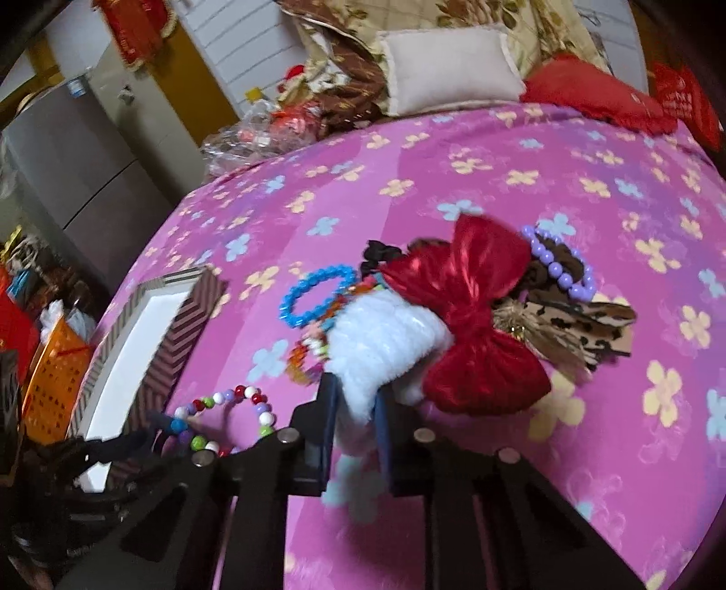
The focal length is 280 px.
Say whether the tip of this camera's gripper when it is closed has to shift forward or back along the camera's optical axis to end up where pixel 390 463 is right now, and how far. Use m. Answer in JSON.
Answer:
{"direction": "back", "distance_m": 0.058}

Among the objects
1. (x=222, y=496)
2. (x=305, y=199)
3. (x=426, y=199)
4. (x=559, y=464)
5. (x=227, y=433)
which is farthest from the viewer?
(x=305, y=199)

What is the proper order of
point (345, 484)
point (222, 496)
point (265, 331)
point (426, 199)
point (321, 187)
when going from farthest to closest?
point (321, 187) > point (426, 199) > point (265, 331) > point (345, 484) > point (222, 496)

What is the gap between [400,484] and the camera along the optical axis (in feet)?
0.21

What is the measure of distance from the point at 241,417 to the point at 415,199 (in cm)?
26.1

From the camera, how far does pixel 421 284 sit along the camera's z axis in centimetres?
13.3

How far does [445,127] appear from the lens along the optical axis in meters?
0.36

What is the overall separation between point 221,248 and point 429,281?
0.36m

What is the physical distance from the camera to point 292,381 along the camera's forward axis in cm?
18.7

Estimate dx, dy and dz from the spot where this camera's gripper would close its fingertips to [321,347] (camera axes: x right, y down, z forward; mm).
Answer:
(-20, -11, 54)

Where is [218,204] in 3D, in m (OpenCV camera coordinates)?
(-0.309, -0.247, 0.567)

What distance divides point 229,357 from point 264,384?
0.182 feet

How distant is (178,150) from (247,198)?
1240 millimetres

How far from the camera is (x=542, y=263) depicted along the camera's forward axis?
5.30 inches

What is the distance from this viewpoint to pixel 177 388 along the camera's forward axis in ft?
0.76

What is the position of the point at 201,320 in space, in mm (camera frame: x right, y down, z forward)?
(-160, 11, 269)

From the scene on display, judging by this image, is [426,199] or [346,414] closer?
[346,414]

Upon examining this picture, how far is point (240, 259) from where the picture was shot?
331mm

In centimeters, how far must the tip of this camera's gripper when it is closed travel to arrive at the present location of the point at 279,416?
7.3

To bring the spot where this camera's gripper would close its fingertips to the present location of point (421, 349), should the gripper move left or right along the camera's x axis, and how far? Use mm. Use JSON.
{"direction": "right", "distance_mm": 30}

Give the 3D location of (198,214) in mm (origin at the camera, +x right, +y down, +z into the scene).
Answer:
(-372, -234, 578)

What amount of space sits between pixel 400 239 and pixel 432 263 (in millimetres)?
108

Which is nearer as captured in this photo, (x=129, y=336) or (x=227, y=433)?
(x=227, y=433)

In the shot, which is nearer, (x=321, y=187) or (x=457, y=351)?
(x=457, y=351)

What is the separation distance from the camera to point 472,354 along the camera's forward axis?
11.1 centimetres

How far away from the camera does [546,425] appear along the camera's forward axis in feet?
0.35

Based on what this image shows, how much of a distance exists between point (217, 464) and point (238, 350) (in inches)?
6.87
